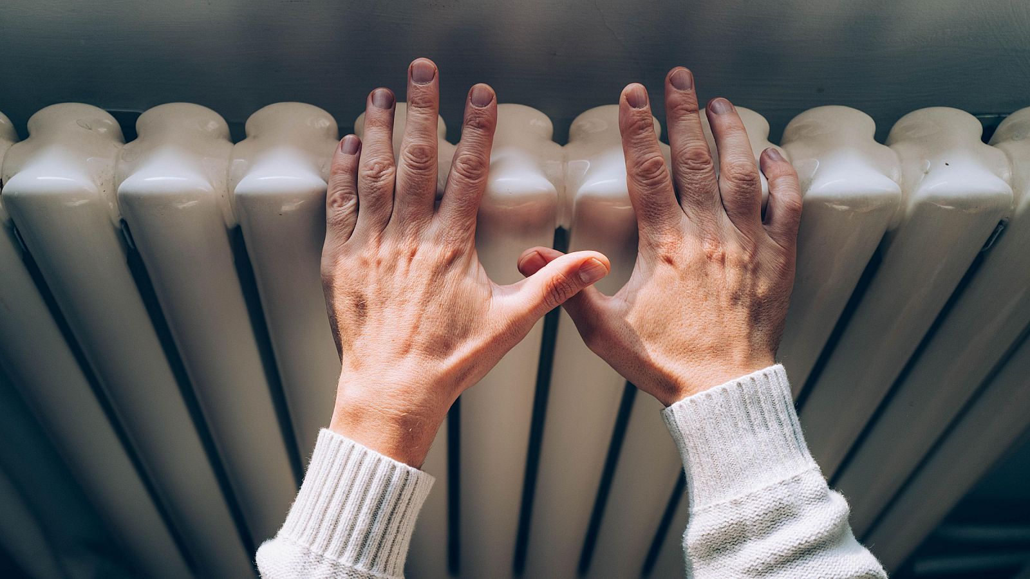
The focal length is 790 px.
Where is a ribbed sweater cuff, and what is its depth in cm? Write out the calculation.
Pixel: (358, 507)
Opposite edges: (308, 472), (409, 542)
Apparent size = √((409 - 308)² + (542 - 472)²) = 123 px
Physical size ≈ 6.8 cm
Distance = focal length × physical size / apparent size = 790 × 6.8 / 123 = 43.7 cm
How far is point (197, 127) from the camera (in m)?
0.485
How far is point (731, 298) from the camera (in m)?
0.470
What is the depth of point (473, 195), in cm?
45.0
